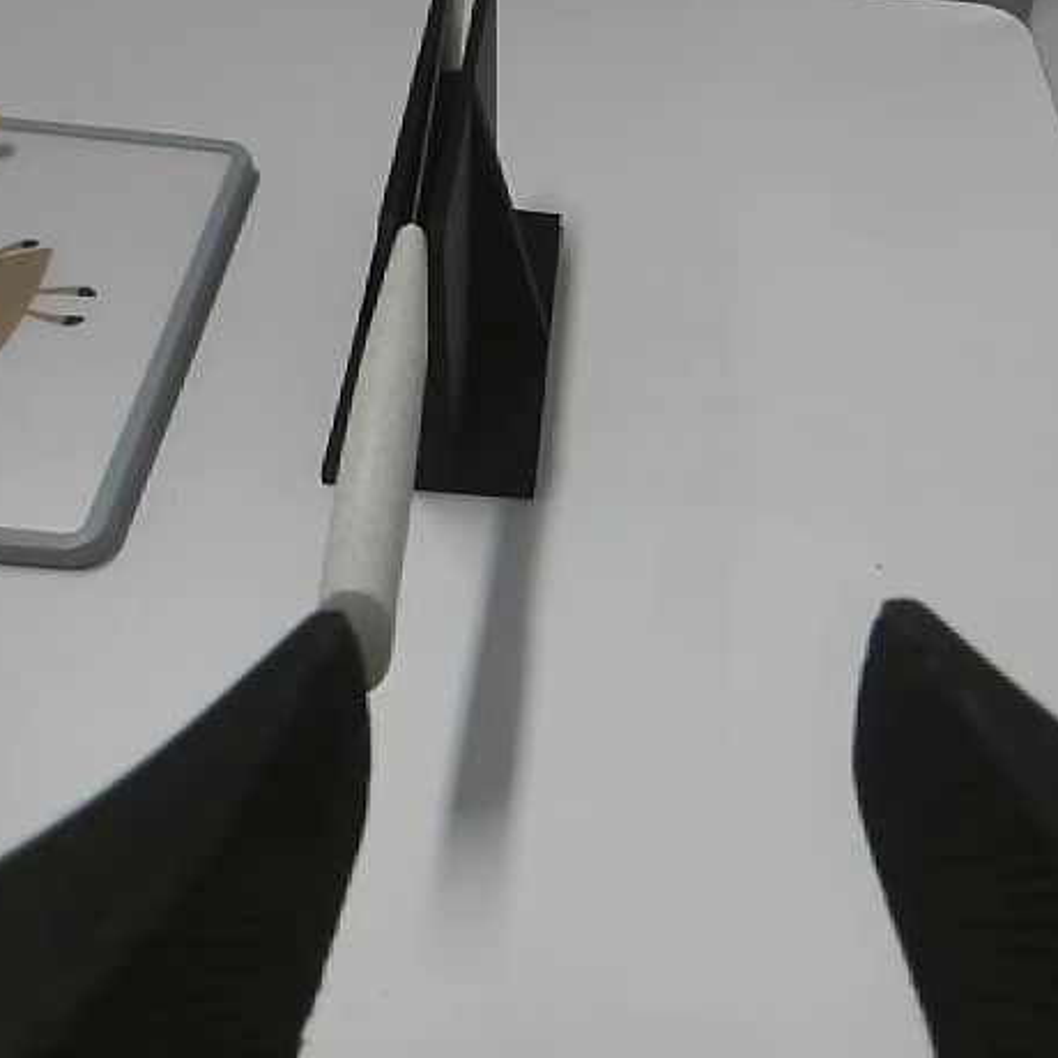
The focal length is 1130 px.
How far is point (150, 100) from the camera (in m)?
0.535
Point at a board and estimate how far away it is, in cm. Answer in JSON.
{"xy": [111, 481], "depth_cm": 39.8}
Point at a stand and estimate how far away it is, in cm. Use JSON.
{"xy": [493, 297], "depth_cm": 44.5}
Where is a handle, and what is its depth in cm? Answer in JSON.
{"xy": [378, 449], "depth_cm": 28.3}
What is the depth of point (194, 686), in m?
0.364
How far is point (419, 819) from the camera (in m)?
0.345
